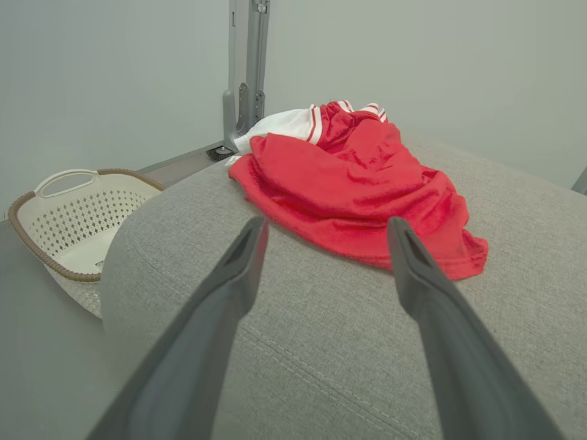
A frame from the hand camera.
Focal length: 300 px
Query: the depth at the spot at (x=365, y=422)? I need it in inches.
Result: ~6.5 inches.
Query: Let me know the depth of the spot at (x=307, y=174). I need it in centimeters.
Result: ~27.6 centimeters.
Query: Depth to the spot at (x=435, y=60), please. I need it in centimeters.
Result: ~62.7 centimeters.
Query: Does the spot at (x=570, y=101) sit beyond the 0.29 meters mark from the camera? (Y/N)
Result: Y.
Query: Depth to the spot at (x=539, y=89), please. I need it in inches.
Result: ~21.9 inches.
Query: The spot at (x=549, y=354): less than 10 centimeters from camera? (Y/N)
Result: N.
